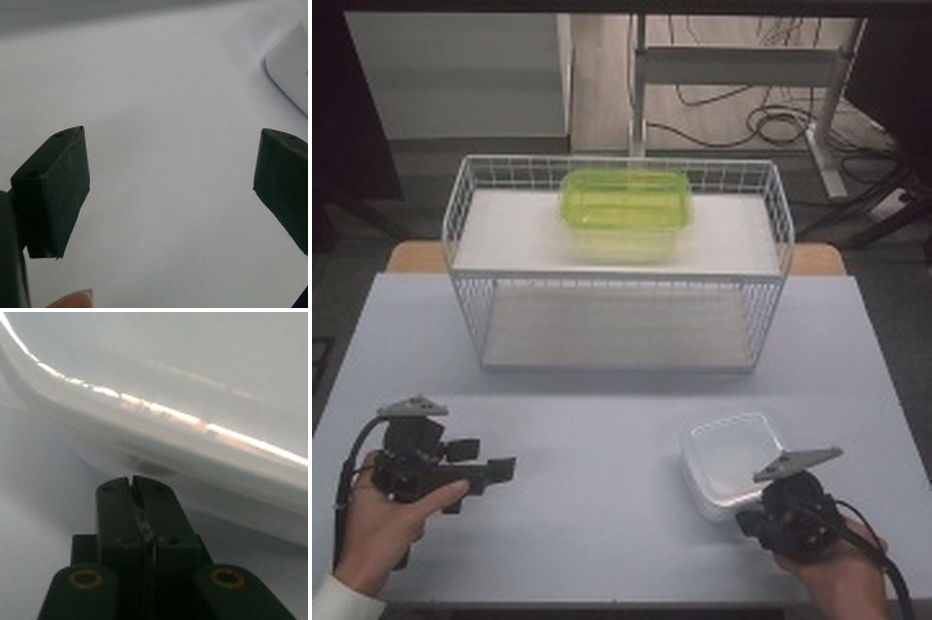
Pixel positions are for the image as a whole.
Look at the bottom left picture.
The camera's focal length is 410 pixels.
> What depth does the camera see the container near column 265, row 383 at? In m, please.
around 0.142 m
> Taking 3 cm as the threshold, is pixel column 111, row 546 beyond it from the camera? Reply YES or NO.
YES
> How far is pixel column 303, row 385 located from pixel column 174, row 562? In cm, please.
around 9.0 cm
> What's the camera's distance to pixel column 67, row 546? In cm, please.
around 13.6 cm
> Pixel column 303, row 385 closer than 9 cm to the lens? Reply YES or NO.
NO
